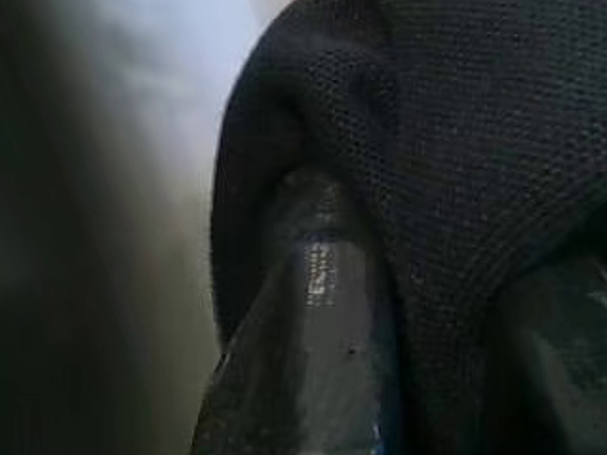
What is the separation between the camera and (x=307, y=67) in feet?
0.292

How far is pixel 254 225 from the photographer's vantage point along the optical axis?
0.100 meters

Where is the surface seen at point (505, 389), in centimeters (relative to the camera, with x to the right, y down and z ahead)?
(1.7, 1.3, 6.5)

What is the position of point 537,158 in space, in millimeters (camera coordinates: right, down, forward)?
(20, -6, 66)

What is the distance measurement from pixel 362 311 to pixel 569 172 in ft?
0.070

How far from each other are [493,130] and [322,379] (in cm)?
2.7

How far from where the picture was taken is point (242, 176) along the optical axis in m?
0.102

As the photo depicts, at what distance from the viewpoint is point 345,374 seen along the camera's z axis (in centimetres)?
6.2

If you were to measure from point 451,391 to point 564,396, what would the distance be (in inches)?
0.51

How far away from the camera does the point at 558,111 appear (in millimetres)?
66

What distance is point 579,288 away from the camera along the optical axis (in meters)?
0.066

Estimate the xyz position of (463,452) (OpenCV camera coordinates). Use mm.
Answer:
(14, 20, 71)

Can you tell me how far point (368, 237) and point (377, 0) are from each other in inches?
1.13

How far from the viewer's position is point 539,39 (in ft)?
0.228

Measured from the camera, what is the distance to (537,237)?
0.067 metres

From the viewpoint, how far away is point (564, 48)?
0.068 metres

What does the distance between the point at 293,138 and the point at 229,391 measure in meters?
0.037
